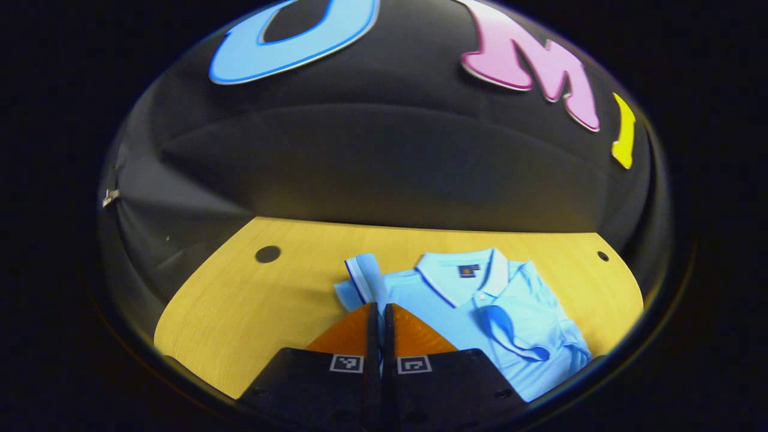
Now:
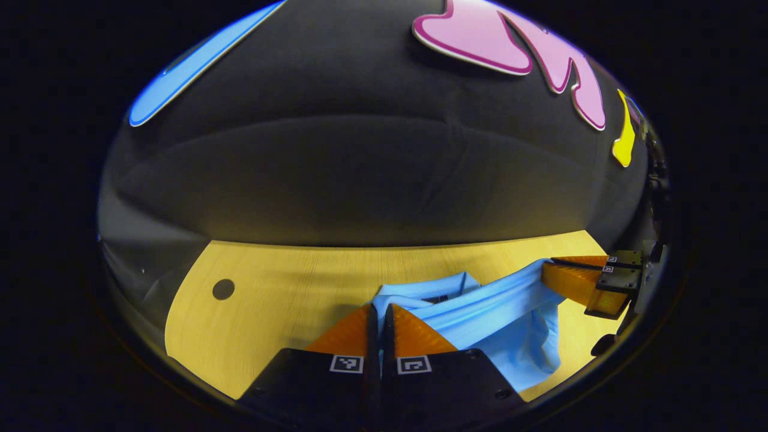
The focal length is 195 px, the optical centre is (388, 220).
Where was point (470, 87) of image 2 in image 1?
[492, 99]
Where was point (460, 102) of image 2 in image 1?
[486, 108]
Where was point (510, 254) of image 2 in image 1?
[533, 246]
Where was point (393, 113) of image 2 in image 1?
[444, 113]
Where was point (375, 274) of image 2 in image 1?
[412, 254]
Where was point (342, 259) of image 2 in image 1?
[384, 238]
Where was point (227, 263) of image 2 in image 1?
[268, 239]
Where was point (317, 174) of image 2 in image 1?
[384, 152]
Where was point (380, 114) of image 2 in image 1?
[436, 112]
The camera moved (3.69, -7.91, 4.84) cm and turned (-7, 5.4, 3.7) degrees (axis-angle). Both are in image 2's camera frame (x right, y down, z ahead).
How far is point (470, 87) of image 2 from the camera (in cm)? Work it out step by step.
Match in image 1: (492, 99)
Lens distortion: too large to triangulate
Depth ≈ 11.2 cm
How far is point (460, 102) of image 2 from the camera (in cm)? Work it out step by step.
Match in image 1: (486, 108)
Lens distortion: too large to triangulate
Depth ≈ 12.4 cm
